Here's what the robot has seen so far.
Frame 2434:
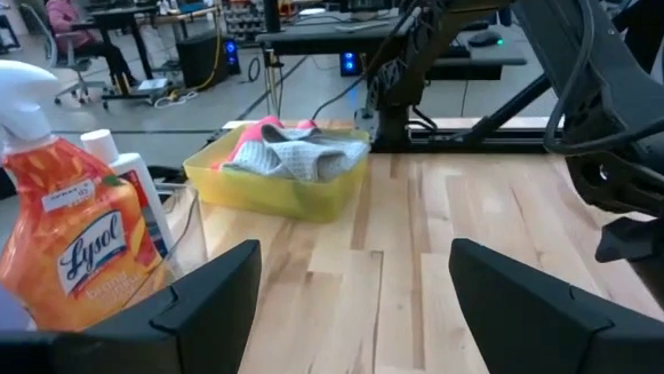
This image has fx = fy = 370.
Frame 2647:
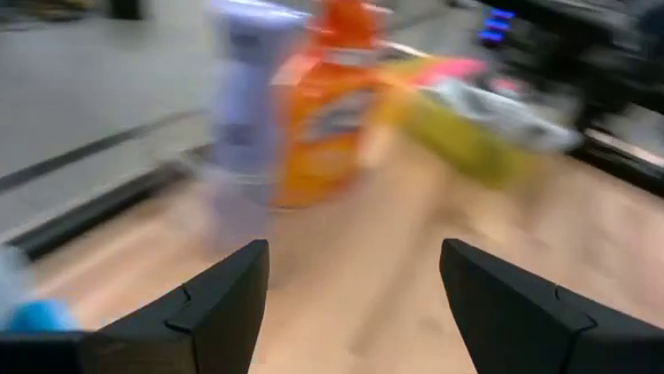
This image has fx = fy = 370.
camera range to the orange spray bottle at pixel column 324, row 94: 30 centimeters
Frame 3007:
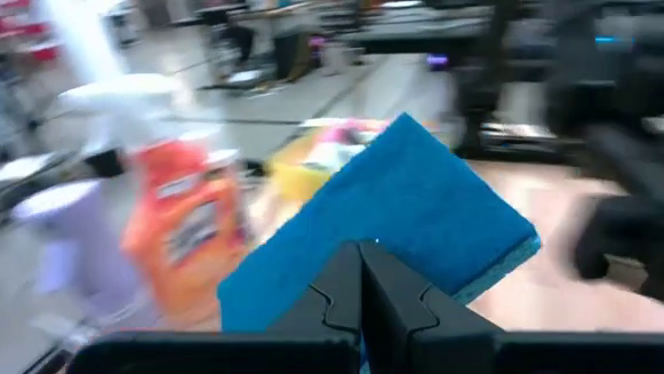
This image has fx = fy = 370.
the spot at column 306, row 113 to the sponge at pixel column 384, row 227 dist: 370 centimeters
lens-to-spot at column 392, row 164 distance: 12 centimeters
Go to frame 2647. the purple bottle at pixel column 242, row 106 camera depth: 22 centimeters
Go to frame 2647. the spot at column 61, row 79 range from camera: 191 centimeters
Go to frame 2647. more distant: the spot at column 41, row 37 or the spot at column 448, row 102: the spot at column 41, row 37
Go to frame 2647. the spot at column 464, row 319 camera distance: 9 centimeters
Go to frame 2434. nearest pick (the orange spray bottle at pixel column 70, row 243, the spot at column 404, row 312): the orange spray bottle at pixel column 70, row 243
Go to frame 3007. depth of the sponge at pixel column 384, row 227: 11 centimeters
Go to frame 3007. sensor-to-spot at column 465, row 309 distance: 6 centimeters
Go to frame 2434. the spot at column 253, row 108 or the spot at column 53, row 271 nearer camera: the spot at column 53, row 271
